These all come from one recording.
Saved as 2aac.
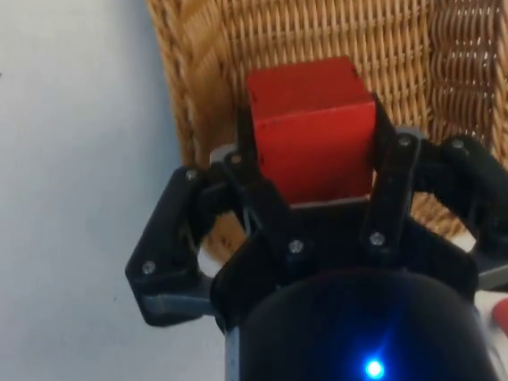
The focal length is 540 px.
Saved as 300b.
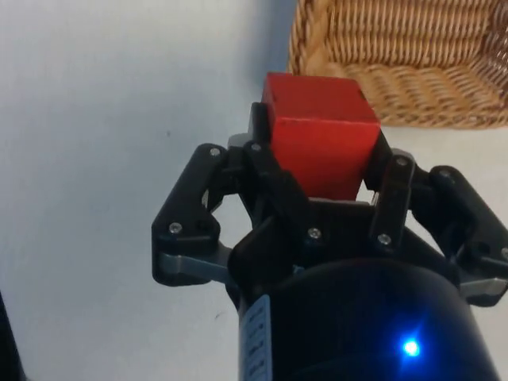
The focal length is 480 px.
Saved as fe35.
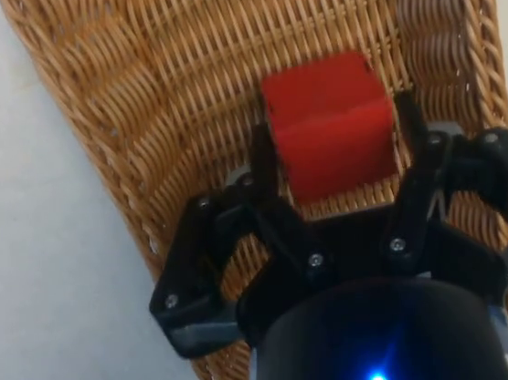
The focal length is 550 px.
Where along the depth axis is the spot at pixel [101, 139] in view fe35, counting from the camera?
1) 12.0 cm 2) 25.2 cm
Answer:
2
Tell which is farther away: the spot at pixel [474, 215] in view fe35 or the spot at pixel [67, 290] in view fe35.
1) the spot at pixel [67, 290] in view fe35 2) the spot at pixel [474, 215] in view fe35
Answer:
1
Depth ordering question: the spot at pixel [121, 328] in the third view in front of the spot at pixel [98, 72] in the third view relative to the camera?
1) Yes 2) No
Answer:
2
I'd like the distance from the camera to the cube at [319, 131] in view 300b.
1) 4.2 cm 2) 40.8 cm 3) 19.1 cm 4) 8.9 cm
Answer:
3
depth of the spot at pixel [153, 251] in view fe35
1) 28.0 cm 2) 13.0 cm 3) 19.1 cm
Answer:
1
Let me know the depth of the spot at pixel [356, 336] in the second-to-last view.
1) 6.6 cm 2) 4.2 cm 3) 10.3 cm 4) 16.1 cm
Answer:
3
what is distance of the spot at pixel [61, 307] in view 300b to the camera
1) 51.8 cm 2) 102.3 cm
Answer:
1
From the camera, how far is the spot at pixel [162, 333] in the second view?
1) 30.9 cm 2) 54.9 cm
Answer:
2
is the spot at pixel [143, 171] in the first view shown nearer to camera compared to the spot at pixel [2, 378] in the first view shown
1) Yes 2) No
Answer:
1
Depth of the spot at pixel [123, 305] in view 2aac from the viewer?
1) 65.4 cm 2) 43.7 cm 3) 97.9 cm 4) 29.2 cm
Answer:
2
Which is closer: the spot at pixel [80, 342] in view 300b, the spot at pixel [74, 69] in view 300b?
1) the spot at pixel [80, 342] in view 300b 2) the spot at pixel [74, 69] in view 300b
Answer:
2
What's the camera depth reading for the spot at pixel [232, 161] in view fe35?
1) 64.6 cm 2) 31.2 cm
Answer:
2
